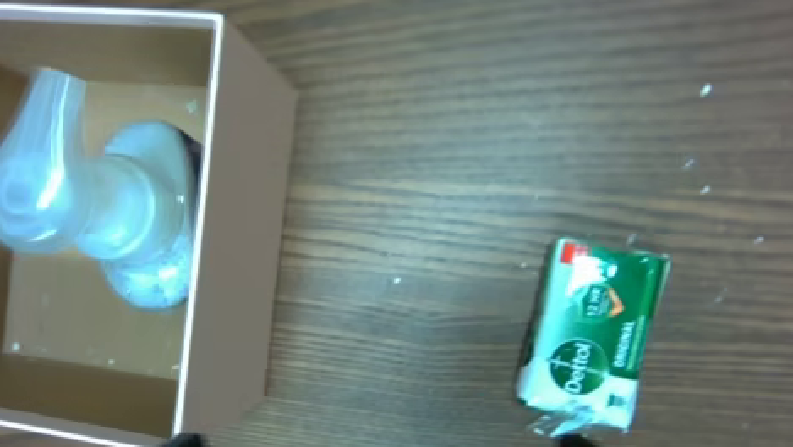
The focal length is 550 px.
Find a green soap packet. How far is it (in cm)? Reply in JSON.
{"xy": [602, 290], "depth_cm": 26.7}
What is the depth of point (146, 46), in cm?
26.7
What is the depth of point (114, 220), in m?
0.198
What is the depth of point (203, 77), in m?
0.309
